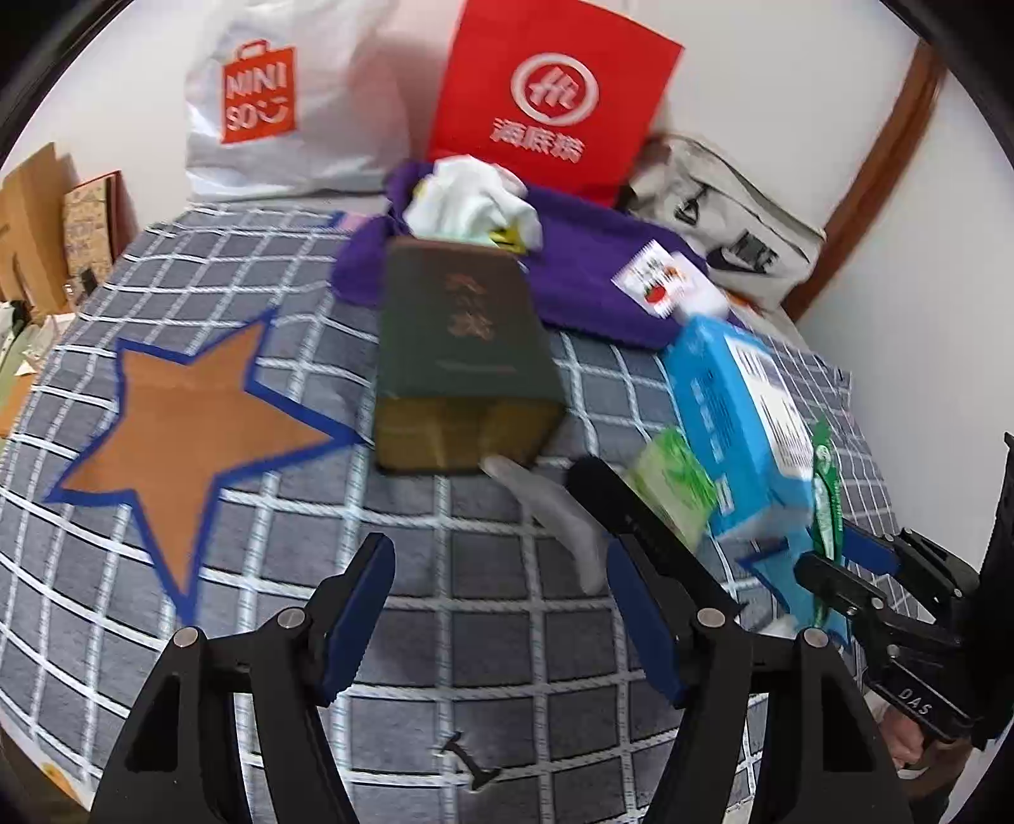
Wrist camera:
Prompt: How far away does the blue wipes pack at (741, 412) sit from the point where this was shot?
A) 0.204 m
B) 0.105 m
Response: A

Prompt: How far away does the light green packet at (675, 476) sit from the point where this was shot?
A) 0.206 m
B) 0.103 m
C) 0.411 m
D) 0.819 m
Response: A

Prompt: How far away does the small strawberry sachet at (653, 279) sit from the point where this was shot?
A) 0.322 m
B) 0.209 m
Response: A

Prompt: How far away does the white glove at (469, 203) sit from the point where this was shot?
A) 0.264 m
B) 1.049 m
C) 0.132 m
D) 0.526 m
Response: A

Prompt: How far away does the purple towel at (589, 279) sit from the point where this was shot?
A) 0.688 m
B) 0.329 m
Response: B

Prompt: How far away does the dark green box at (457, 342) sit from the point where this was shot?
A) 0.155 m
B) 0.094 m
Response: A

